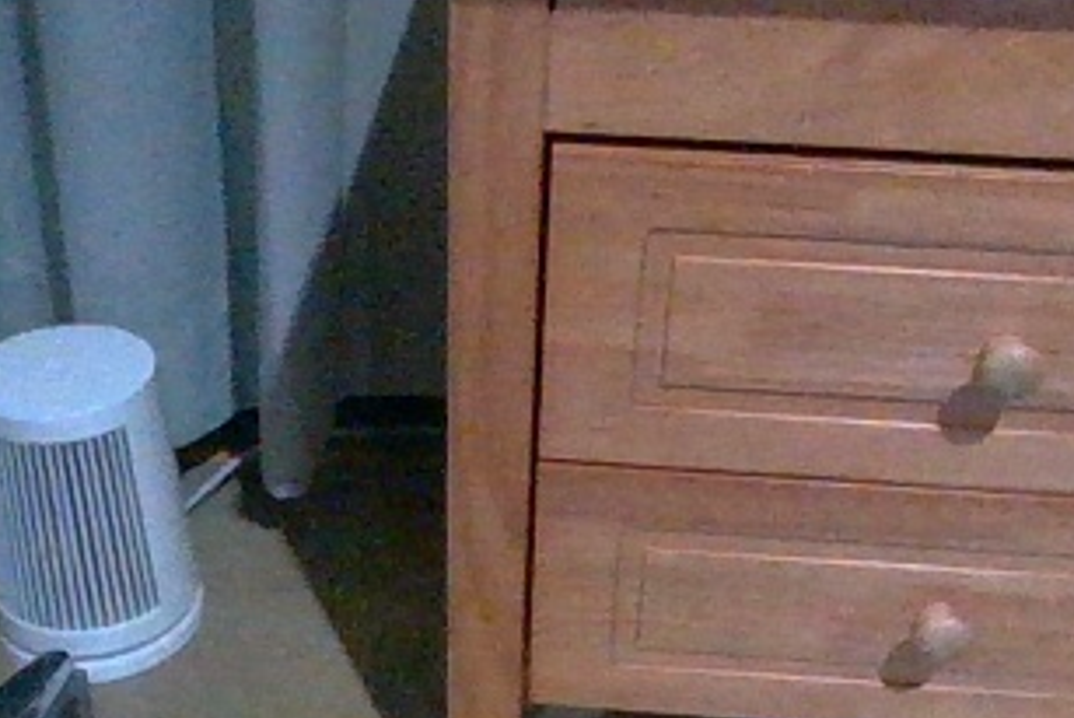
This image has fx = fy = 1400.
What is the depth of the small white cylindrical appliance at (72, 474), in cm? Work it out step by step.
Real size ≈ 21.9 cm
Opposite edges: (43, 332), (115, 678)
Size in the image = sqrt((115 - 43)^2 + (678 - 332)^2) = 353 px
Distance = focal length * real size / size in the image = 1400 * 21.9 / 353 = 86.9 cm
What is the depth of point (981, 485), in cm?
60.9
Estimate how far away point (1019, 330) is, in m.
0.57
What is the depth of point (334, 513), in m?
1.03
